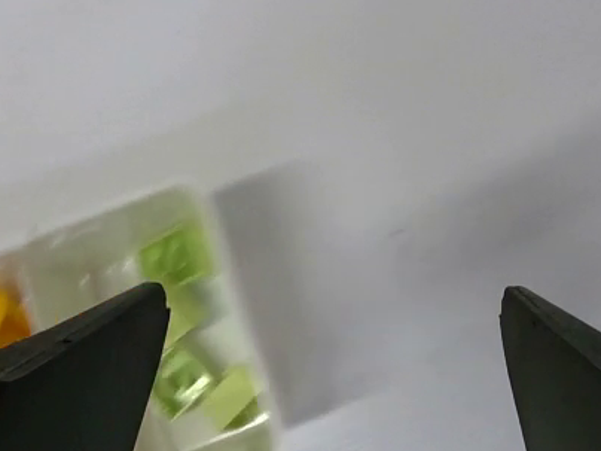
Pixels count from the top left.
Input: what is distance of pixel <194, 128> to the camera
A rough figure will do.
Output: 0.38 metres
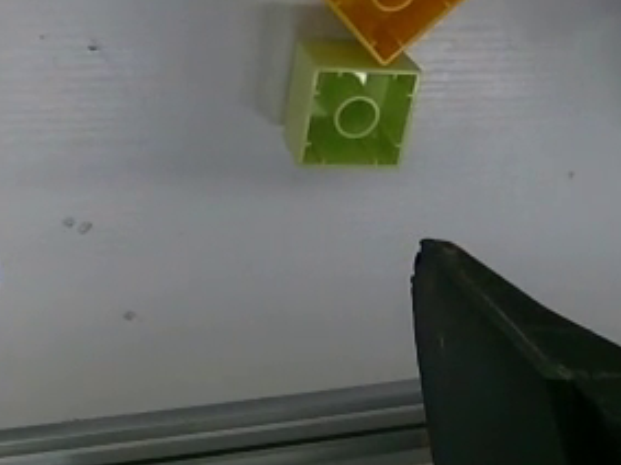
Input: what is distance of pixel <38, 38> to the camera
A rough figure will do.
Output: 0.23 metres
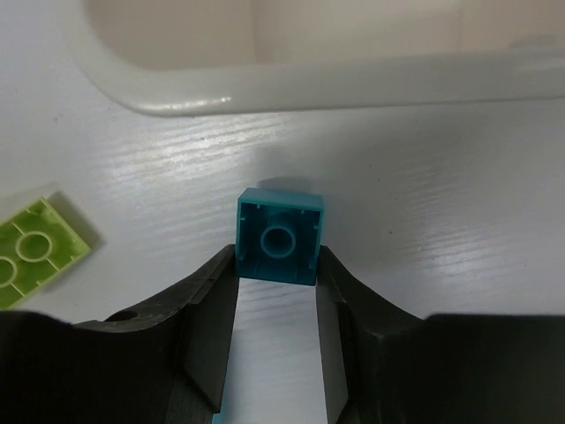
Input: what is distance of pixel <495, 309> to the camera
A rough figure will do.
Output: 0.16 metres
